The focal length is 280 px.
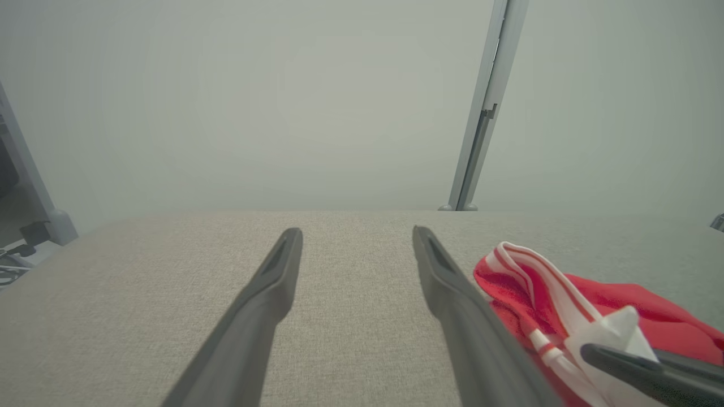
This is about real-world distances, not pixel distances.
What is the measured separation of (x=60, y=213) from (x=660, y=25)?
59.52 inches

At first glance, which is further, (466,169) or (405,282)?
(466,169)

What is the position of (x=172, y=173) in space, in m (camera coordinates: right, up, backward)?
(-0.439, 0.097, -0.627)

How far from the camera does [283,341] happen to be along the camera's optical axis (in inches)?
8.36

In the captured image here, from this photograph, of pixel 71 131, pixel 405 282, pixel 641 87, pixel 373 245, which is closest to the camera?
pixel 405 282

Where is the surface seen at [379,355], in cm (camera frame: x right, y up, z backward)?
(1.2, -10.5, -20.6)

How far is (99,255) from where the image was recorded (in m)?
0.30

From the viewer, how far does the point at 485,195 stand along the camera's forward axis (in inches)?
30.49

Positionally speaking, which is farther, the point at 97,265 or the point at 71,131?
the point at 71,131

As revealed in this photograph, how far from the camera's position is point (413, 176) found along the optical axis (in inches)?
28.14

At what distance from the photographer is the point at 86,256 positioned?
0.984ft

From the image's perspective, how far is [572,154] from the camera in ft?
2.42

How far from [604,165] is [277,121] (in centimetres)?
89.0

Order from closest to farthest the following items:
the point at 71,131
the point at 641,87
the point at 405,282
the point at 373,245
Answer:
1. the point at 405,282
2. the point at 373,245
3. the point at 71,131
4. the point at 641,87

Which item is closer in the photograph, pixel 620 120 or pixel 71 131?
pixel 71 131

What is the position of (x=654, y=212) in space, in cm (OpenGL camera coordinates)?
(94.4, 1.1, -85.3)

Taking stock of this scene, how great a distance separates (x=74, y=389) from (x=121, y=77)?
23.73 inches

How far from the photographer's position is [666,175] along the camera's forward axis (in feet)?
2.60

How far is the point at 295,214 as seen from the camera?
16.09 inches

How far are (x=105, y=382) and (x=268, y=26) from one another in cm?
59.8

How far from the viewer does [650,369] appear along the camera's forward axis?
0.12 metres

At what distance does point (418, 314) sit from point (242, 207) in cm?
57.2

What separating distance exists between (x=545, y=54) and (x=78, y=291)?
89.9cm
